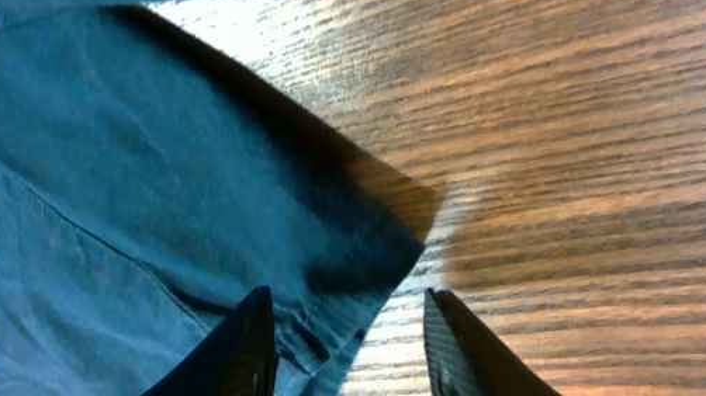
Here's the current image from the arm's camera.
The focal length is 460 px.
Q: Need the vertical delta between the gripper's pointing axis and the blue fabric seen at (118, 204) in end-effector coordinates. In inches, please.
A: 0.4 inches up
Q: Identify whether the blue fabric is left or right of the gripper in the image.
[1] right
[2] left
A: [2]
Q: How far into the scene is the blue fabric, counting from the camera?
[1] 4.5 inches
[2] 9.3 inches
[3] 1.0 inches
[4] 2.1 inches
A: [1]
